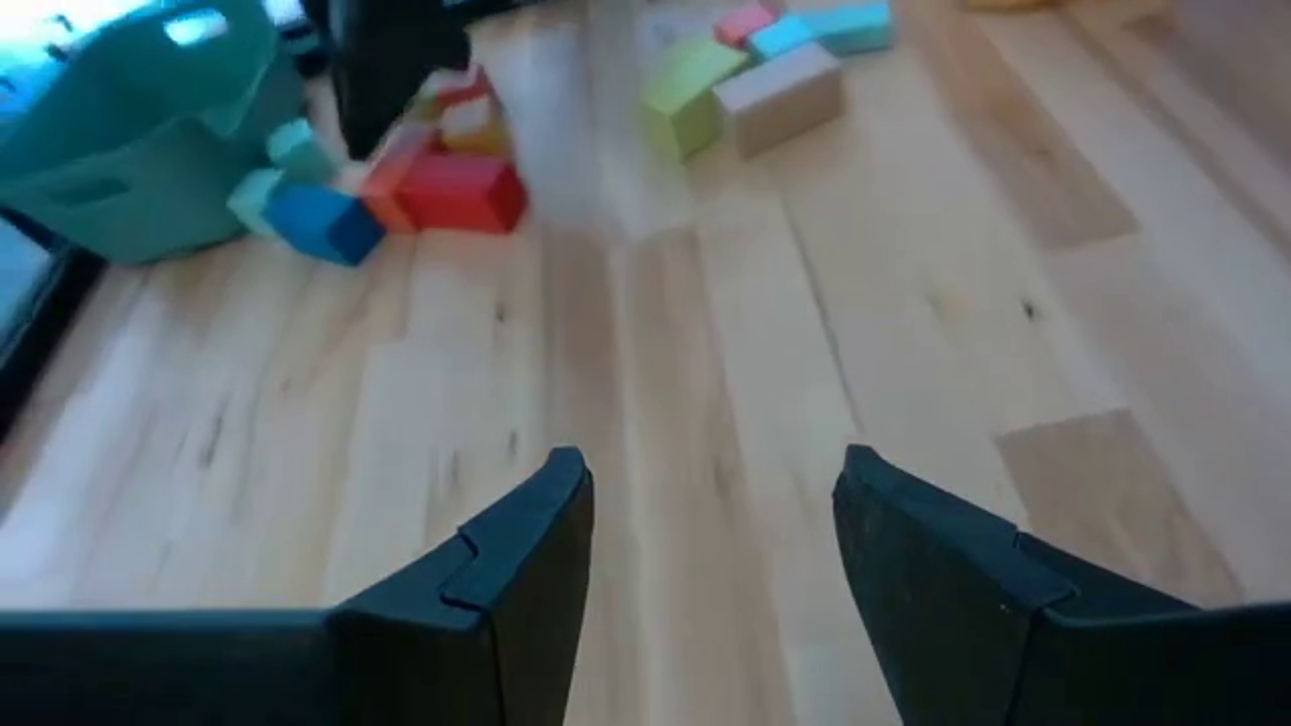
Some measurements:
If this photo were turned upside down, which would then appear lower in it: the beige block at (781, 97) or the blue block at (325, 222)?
the beige block
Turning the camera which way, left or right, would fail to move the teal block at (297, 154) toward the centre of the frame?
right
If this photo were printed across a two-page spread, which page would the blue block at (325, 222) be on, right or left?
left
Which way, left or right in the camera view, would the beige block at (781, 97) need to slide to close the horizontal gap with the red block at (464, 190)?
left
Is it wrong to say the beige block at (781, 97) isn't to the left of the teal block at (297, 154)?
no
